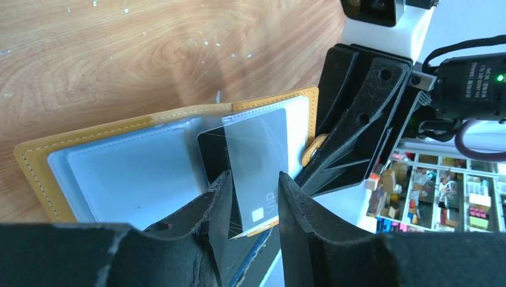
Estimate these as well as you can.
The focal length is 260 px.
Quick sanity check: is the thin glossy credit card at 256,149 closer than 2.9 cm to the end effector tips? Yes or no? Yes.
